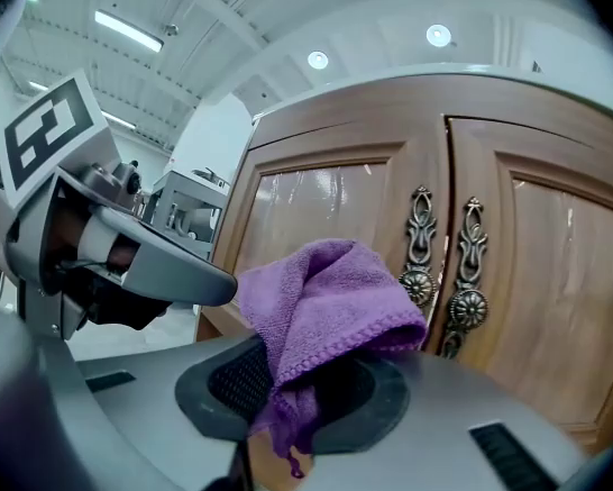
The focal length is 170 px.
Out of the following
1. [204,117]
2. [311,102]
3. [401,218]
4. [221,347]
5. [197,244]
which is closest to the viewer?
[221,347]

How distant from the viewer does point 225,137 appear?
3127 mm

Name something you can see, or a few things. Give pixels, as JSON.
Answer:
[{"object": "cloth", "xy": [320, 316]}]

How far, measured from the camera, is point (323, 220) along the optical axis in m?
0.163

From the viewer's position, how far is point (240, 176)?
9.96 inches

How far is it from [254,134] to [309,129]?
13.1 centimetres

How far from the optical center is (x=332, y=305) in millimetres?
83

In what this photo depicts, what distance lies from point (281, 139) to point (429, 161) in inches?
7.54

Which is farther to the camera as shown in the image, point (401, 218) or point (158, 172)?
point (158, 172)

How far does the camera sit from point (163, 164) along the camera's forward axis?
3926 mm

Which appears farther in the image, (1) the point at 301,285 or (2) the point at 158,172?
(2) the point at 158,172

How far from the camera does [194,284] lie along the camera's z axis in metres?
0.094

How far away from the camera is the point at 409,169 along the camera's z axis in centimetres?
12.2

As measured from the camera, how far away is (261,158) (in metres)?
0.233

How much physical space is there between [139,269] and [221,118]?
4336 mm

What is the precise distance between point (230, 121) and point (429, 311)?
4570 mm

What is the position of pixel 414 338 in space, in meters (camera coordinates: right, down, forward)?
(0.057, 0.049, 0.075)

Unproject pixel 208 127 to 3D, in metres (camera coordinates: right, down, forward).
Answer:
(-1.810, -2.226, 2.503)
